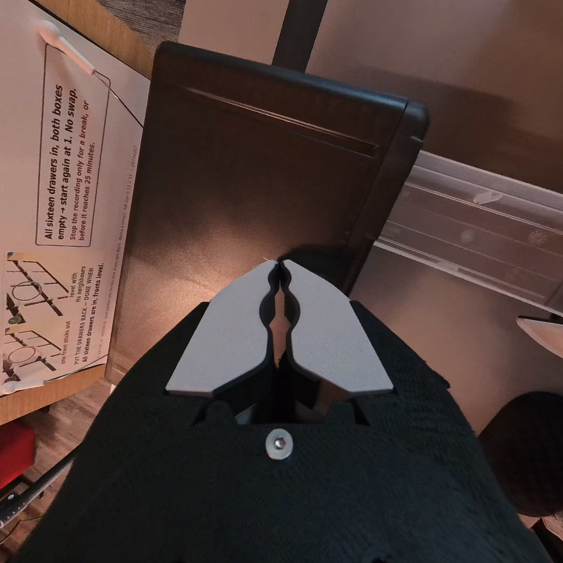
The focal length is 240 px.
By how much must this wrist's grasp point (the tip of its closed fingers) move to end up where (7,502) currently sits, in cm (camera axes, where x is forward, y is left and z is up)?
(32.4, 54.1, -44.7)

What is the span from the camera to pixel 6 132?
14.0 cm

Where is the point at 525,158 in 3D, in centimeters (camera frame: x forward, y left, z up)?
(27.1, -28.0, 14.1)

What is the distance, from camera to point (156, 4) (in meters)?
0.991

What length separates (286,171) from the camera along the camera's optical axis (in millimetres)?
134

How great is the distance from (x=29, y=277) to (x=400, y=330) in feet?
1.340

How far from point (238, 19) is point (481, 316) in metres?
0.512

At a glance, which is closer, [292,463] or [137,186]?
[292,463]

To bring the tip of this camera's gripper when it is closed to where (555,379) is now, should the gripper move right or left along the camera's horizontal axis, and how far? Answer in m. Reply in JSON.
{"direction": "right", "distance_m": 0.358}

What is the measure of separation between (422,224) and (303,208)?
0.089m

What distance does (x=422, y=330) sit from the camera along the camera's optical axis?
0.338 m

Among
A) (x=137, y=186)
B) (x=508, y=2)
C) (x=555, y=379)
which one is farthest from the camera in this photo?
(x=555, y=379)

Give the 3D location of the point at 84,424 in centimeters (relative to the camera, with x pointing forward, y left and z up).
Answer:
(169.9, 142.0, -102.8)

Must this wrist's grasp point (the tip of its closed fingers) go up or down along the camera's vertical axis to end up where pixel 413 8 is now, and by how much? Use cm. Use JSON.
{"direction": "up", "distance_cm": 30.1}

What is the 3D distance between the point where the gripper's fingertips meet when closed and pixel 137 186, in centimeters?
11.3

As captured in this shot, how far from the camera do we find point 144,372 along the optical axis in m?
0.068

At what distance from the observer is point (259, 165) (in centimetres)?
13.7

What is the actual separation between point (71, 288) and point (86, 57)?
171mm

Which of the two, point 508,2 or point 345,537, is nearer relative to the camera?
point 345,537

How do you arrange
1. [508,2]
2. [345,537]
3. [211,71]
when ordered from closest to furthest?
[345,537] → [211,71] → [508,2]

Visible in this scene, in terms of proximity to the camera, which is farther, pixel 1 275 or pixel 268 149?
pixel 1 275

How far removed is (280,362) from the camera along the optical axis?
158 millimetres

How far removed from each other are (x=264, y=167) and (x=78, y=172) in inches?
5.79

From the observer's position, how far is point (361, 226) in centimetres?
13.0

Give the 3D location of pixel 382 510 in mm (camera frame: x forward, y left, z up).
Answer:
(41, -17, -39)

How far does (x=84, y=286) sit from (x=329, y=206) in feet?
0.750

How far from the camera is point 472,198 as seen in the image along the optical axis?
151 mm
